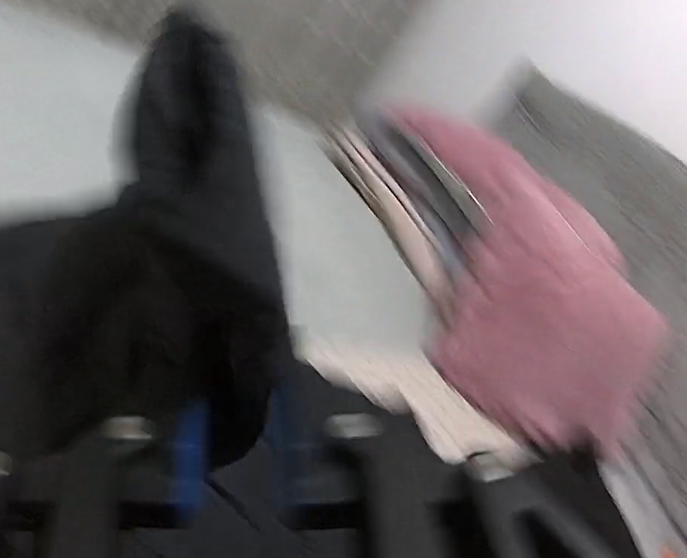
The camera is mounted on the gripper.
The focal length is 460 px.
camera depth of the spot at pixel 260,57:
211cm
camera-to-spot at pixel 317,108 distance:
245cm
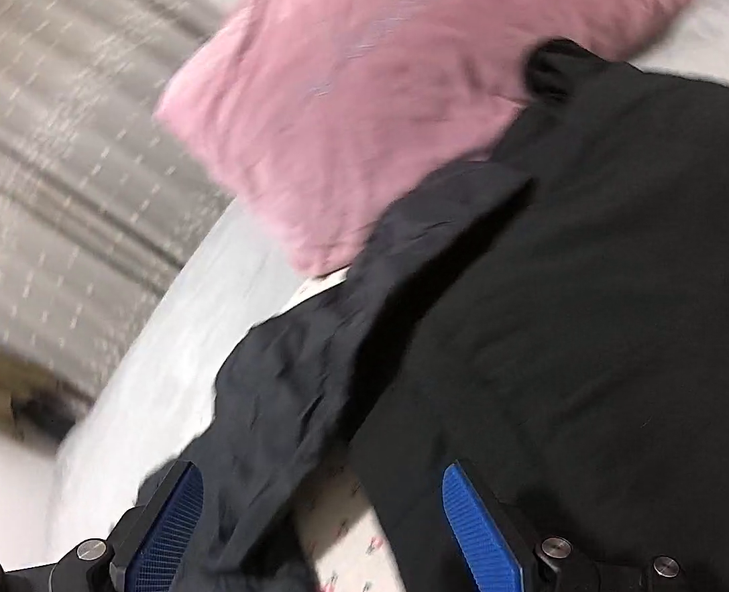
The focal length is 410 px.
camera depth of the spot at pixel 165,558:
7cm
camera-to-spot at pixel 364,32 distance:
39cm
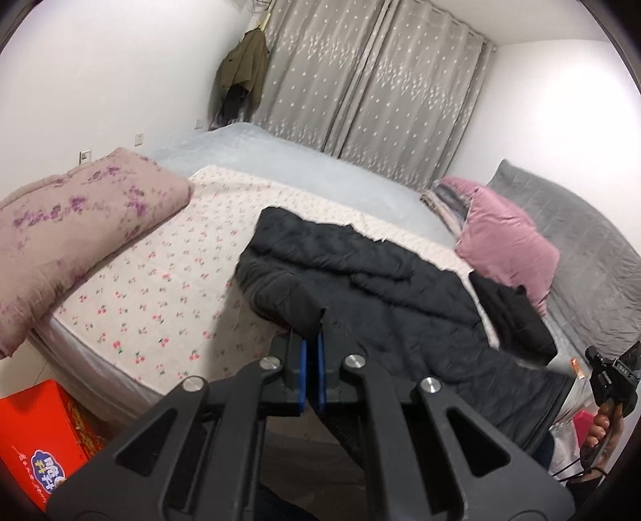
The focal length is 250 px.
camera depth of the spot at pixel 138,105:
106cm
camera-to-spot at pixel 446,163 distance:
250cm
